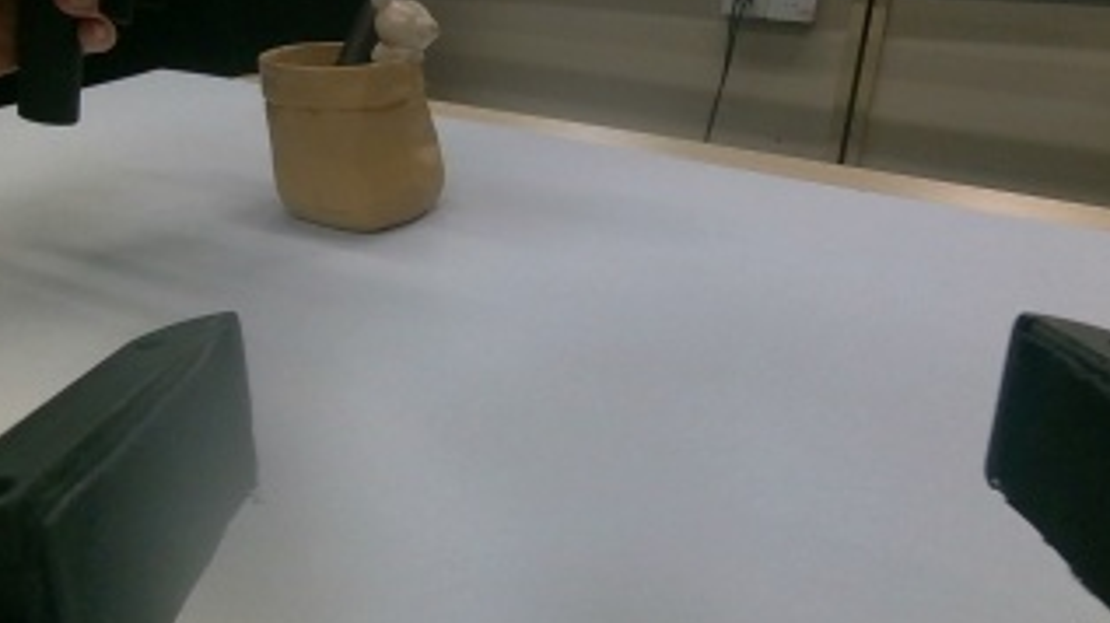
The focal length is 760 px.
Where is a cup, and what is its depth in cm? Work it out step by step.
Location: (348, 138)
Edges: (345, 69), (367, 229)
Apparent span = sqrt((367 - 345)**2 + (229 - 69)**2) = 162 px
Real span ~ 7.3 cm
Distance from the camera = focal length * real span / apparent span = 760 * 7.3 / 162 = 34.2 cm
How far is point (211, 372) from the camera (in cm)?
7.6
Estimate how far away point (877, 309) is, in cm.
30.1
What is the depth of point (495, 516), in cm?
20.6
